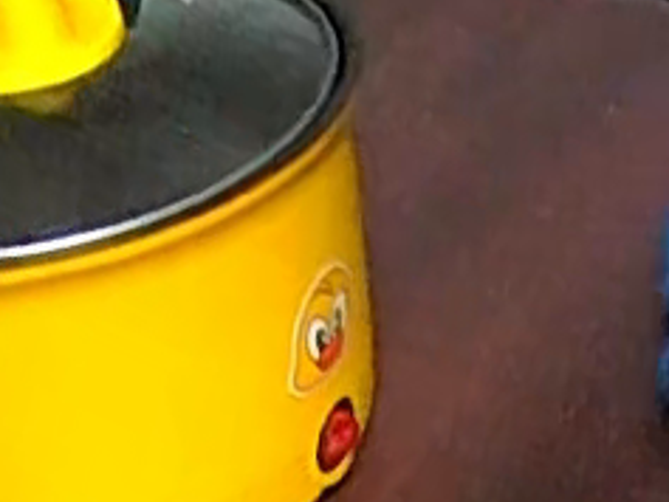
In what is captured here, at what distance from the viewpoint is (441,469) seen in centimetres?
45.9

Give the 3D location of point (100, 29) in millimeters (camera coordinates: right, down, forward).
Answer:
(-63, -59, 429)

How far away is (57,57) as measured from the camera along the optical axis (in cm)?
42.0

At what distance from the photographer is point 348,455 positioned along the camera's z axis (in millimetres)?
456

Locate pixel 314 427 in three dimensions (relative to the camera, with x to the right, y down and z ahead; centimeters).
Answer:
(-0.5, 4.9, 44.2)

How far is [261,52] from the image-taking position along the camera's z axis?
19.25 inches

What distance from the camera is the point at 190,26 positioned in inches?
19.08

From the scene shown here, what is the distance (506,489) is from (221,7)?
16.9 cm

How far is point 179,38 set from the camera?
485 millimetres

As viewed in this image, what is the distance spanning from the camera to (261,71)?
19.30 inches

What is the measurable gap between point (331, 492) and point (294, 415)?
0.036m

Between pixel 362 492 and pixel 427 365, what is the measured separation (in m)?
0.042

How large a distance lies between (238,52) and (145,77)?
0.030 metres

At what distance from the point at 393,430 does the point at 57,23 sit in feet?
0.488

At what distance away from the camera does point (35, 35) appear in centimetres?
41.9

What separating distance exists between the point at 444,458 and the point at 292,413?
53 mm

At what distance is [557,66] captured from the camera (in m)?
0.635

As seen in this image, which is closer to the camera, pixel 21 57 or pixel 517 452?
pixel 21 57

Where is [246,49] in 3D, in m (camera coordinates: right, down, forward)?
(-0.027, -0.062, 0.488)
